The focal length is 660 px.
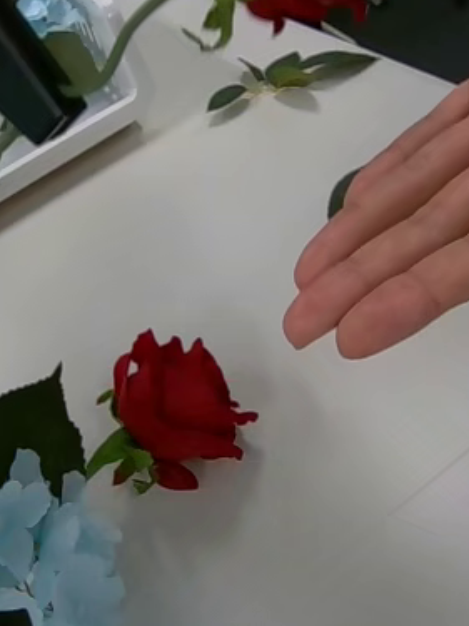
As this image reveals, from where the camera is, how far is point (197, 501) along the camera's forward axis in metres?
0.37

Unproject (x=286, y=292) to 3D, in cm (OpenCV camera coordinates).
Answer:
(3.5, -1.4, 44.5)

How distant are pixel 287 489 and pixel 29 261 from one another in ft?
1.08

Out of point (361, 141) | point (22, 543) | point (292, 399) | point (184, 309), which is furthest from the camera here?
point (361, 141)

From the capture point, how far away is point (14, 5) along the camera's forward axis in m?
0.25

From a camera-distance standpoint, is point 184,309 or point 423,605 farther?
point 184,309

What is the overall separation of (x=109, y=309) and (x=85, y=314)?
1.9cm

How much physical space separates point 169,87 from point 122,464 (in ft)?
1.46

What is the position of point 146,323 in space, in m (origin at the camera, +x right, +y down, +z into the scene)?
(-0.063, 0.007, 0.471)

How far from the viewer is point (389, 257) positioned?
0.684 feet

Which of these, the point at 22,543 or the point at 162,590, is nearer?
the point at 22,543

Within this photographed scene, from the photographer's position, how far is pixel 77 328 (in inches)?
19.33

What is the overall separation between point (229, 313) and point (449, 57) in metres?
1.71

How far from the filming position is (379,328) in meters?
0.20

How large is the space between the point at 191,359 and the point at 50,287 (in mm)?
223

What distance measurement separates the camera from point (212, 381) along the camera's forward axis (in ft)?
1.13

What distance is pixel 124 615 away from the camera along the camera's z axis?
1.108 ft

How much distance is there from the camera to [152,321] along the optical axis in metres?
0.47

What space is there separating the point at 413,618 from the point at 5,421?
207mm

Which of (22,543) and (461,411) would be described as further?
(461,411)

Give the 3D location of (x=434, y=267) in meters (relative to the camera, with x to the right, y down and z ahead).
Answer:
(0.060, -0.014, 0.197)

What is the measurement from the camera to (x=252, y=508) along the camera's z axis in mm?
352

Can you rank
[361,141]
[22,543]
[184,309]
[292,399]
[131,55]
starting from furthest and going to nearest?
[131,55] > [361,141] > [184,309] > [292,399] > [22,543]
